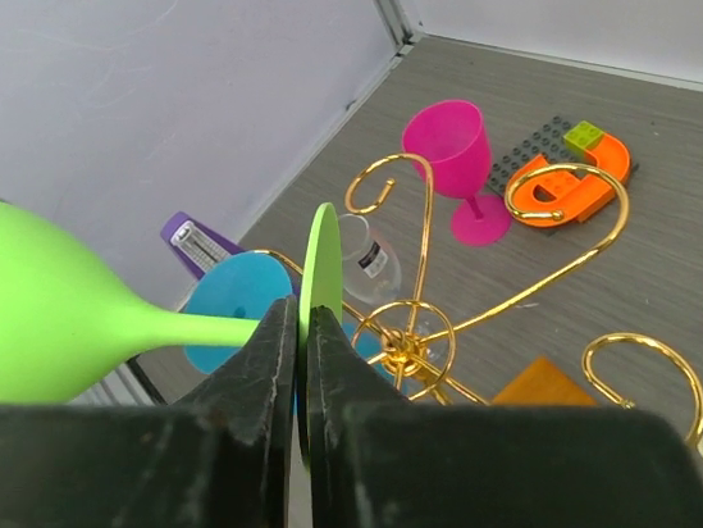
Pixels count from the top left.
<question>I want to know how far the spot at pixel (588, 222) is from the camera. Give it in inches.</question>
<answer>about 25 in</answer>
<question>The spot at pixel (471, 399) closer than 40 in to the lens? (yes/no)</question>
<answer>yes</answer>
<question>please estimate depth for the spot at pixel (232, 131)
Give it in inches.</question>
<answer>about 34 in</answer>
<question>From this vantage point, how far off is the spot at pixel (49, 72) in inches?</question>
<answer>about 25 in</answer>
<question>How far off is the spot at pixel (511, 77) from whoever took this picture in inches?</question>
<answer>about 32 in</answer>
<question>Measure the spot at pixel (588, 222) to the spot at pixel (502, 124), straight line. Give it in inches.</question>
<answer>about 8 in</answer>
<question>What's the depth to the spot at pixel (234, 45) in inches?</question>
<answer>about 31 in</answer>
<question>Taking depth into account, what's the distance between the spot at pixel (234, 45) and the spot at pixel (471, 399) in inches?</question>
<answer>about 23 in</answer>
